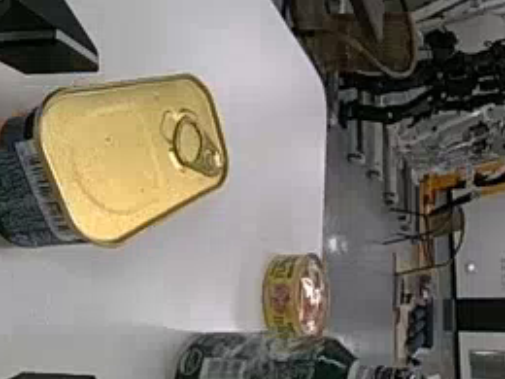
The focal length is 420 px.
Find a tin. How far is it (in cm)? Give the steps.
Pixel: (92, 164)
Endpoints: (67, 90), (135, 234)
Span in pixels = sqrt((135 - 67)^2 + (234 - 90)^2) = 159 px
Real span ≈ 5.5 cm
Depth = focal length * real span / span in pixels = 420 * 5.5 / 159 = 14.5 cm
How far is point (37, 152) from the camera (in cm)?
13.2
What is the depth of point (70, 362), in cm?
18.3
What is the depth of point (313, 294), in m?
0.367
